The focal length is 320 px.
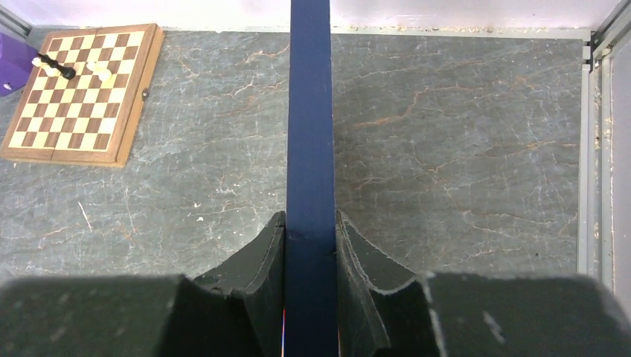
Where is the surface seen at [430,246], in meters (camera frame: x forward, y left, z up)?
(0.411, -0.149, -0.085)

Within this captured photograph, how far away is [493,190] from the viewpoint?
41.2cm

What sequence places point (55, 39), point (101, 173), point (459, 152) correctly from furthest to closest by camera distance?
1. point (55, 39)
2. point (101, 173)
3. point (459, 152)

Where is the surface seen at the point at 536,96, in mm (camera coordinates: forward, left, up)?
(433, -303, 114)

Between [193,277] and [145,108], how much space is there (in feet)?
1.09

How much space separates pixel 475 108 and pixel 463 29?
136 mm

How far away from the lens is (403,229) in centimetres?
42.5

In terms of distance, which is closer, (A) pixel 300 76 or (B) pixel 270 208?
(A) pixel 300 76

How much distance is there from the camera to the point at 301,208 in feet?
0.41

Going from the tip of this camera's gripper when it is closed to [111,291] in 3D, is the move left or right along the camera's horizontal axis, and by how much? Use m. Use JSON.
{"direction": "left", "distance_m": 0.019}

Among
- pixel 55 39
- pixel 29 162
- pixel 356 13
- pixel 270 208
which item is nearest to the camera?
pixel 270 208

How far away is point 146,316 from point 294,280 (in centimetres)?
8.8

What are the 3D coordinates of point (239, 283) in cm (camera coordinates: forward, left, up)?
(7.3, 1.7, -2.4)

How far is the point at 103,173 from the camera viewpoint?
0.58 m

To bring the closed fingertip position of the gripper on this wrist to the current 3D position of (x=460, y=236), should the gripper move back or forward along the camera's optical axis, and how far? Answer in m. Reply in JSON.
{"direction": "forward", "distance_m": 0.256}

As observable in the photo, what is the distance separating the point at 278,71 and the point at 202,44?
0.590 ft

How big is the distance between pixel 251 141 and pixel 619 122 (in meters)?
0.50

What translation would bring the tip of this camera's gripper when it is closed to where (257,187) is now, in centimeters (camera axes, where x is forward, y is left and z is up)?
(34.4, 8.6, 0.5)

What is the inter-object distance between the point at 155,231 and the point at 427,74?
491mm

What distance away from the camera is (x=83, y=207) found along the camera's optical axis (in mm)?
565

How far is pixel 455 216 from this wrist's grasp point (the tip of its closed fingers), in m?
0.32

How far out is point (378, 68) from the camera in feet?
1.65

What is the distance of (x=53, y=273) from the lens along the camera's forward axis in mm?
541

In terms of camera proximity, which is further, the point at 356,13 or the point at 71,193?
the point at 71,193

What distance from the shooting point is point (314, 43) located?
0.15 metres

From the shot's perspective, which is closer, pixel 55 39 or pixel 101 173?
pixel 101 173

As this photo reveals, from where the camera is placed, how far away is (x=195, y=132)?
21.79 inches
